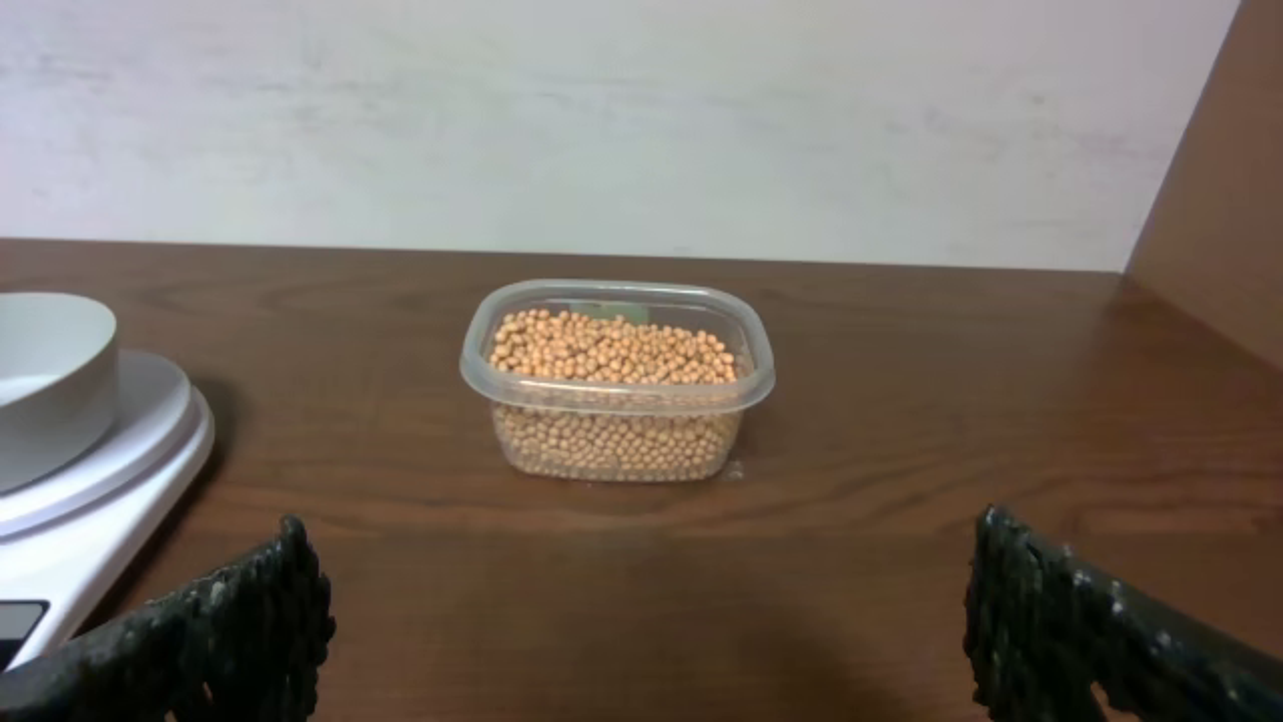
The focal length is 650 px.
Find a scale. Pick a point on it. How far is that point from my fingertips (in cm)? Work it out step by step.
Where the fingertips would meet: pixel (633, 596), depth ≈ 9.5 cm
Scale: pixel (83, 518), depth ≈ 27.8 cm
Forward = object depth - fingertip depth = 27.8 - 9.5 = 18.3 cm
Right of the fingertips ≈ -23.8 cm
Down from the fingertips ≈ 3.5 cm
Straight-line distance = sqrt(forward^2 + right^2 + down^2) = sqrt(18.3^2 + (-23.8)^2 + 3.5^2) = 30.2 cm
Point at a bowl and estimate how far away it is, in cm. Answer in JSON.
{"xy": [61, 382], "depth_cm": 26.3}
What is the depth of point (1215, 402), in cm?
46.9
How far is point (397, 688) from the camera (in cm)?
25.1
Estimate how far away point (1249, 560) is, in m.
0.335
